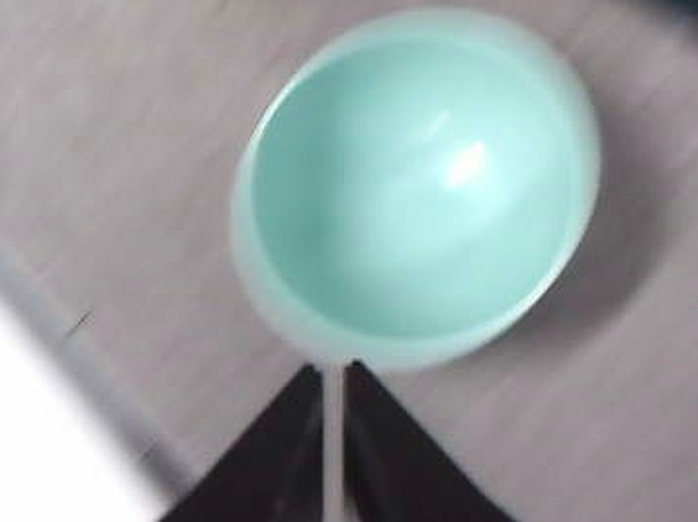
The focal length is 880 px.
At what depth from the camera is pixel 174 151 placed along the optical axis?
386 mm

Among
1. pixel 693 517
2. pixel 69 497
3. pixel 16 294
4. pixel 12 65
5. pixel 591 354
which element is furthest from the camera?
pixel 12 65

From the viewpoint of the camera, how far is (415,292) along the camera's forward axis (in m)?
0.330

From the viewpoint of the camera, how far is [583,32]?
0.354 meters

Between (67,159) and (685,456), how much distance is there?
0.921ft

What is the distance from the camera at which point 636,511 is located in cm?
30.0

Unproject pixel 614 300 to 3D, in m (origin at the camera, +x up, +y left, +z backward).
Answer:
(-0.014, -0.095, -0.321)

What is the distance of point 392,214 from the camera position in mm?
345

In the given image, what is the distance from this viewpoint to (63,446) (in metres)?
0.356

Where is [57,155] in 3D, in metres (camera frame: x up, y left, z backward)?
(0.049, 0.134, -0.400)

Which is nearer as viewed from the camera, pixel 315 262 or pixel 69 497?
pixel 315 262

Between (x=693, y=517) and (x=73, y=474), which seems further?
(x=73, y=474)

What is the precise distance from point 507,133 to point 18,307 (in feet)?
0.723

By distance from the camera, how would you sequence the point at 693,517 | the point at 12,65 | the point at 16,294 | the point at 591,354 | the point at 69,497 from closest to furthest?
1. the point at 693,517
2. the point at 591,354
3. the point at 69,497
4. the point at 16,294
5. the point at 12,65

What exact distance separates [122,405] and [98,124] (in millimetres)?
130

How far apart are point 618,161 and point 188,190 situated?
177 mm

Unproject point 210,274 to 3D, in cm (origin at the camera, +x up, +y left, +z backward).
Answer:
(-0.6, 5.7, -36.3)

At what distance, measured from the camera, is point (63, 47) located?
419mm

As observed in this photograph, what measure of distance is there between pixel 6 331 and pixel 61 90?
116 mm

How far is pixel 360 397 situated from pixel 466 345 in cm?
14.2

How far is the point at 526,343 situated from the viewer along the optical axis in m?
0.324

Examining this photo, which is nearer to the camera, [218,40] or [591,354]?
[591,354]

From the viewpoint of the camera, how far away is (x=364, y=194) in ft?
1.133
